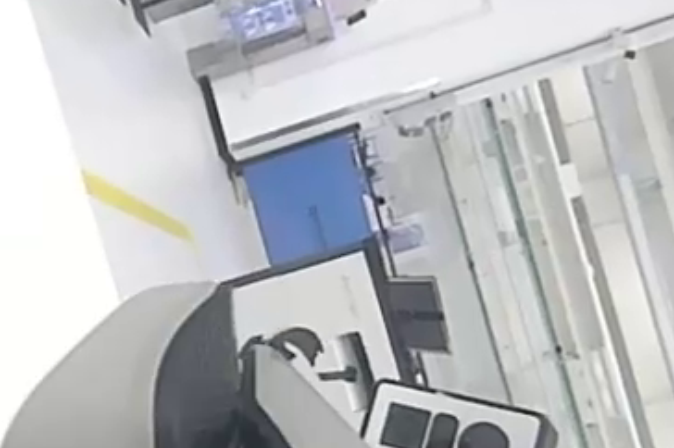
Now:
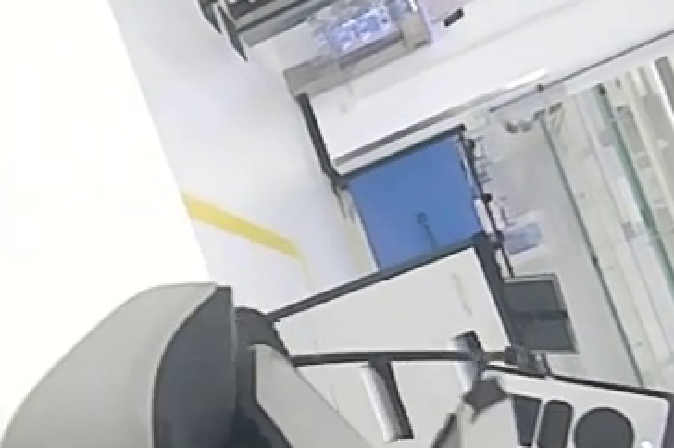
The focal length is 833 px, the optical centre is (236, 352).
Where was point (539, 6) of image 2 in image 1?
[437, 16]
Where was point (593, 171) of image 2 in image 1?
[475, 179]
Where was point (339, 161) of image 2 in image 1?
[236, 148]
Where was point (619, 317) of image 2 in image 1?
[489, 320]
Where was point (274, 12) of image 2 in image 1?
out of view
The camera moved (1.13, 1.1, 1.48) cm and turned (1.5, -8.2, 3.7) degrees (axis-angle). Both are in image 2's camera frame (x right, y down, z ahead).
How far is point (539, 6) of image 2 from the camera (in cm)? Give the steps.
Match in image 1: (437, 16)
Lens distortion: small
With the camera's turn undone = (437, 16) rotated by (-1.5, 8.2, -3.7) degrees = (543, 10)
Shift in x = 543 - 539 = 4 px, too small to triangulate
Estimated depth ~ 388.8 cm
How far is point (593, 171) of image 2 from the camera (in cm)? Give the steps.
Match in image 1: (475, 179)
Lens distortion: small
With the camera's turn undone = (475, 179) rotated by (-1.5, 8.2, -3.7) degrees = (597, 173)
Shift in x = 597 - 593 = 4 px, too small to triangulate
Estimated depth ~ 489.1 cm
